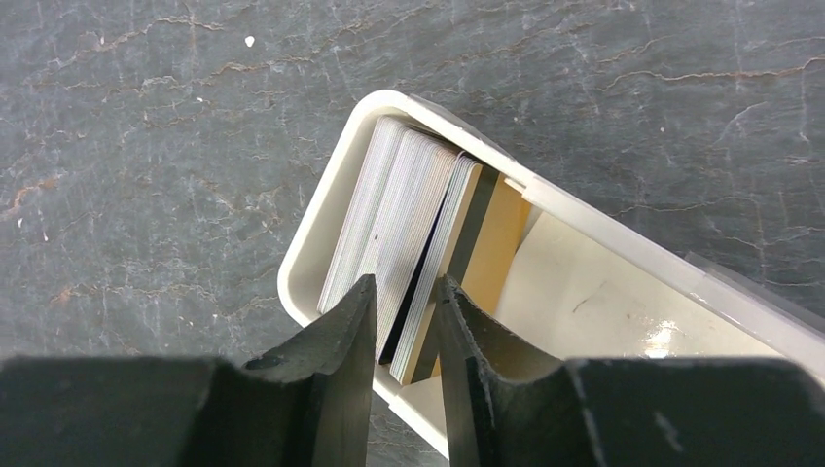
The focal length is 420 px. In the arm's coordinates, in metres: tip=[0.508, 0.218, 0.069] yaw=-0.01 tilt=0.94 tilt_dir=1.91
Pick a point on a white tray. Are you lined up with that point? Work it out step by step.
White tray: at (657, 308)
Going straight down, the gripper lands at: (409, 281)
Error right in the image ≈ 0.083 m
Error up in the image ≈ -0.013 m
Image right, in the arm's axes = (cos(yaw), sin(yaw)) = (cos(-0.01), sin(-0.01)) = (1.000, -0.010)
Image up, in the arm's axes = (-sin(yaw), cos(yaw)) = (0.010, 1.000)
Move = error right × image right + error up × image up = 0.083 × (1.000, -0.010) + (-0.013) × (0.010, 1.000) = (0.083, -0.014) m
New position = tip + move = (0.508, 0.218) + (0.083, -0.014) = (0.591, 0.204) m
Distance to move = √(0.083² + (-0.014)²) = 0.084 m
Lined up (within 0.02 m)? 0.084 ≥ 0.02, so no
